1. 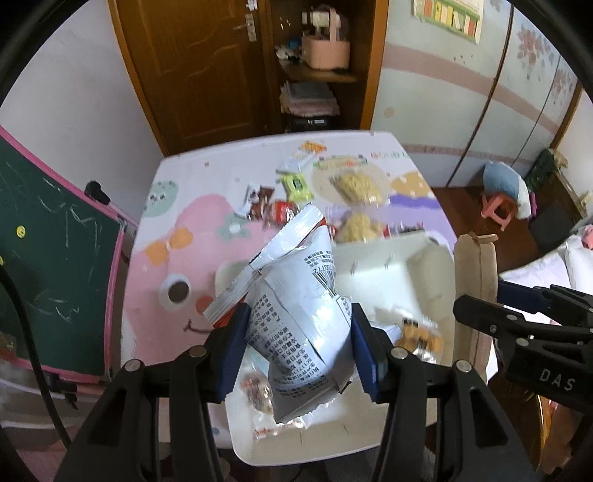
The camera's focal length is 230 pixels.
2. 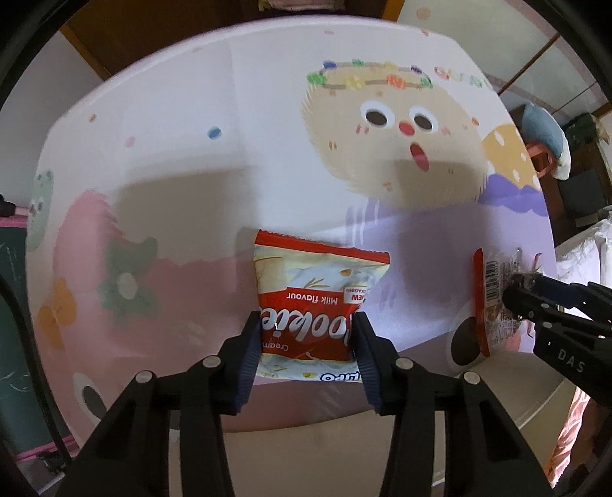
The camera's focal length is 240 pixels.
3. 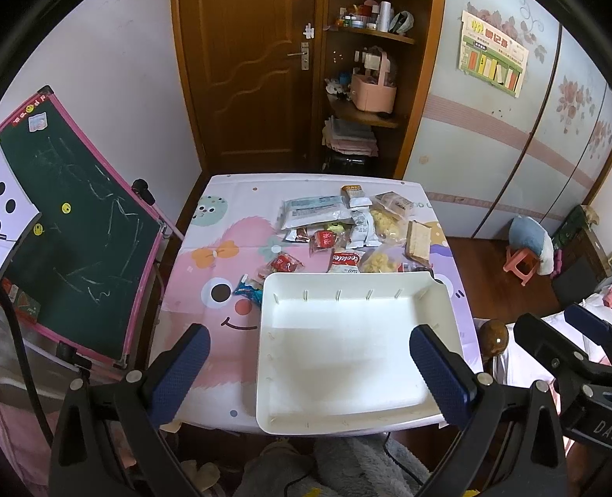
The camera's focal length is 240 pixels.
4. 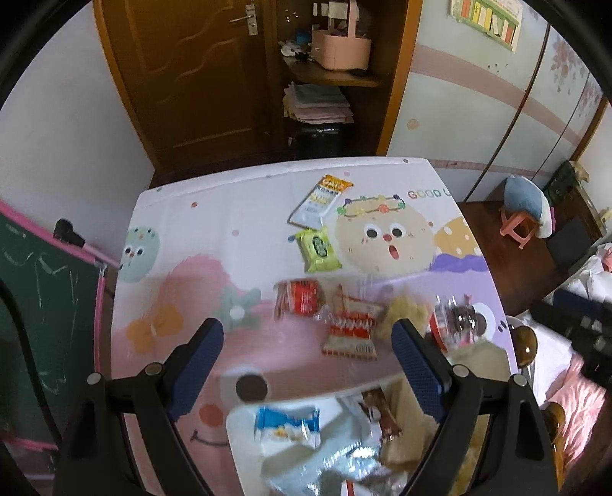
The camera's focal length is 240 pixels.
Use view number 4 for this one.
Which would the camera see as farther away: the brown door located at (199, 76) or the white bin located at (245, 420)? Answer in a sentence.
I think the brown door.
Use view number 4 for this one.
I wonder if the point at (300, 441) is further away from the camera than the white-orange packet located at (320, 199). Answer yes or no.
no
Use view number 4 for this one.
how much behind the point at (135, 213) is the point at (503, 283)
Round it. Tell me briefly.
Roughly 25 in.
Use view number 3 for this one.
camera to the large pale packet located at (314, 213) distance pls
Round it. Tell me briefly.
About 21 in from the camera.
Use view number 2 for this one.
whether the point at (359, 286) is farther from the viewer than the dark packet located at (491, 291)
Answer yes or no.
no
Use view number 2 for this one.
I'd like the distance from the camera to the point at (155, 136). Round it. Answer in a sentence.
Its depth is about 6 in.
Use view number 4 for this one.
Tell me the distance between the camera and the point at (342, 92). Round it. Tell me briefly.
Close to 37 in.
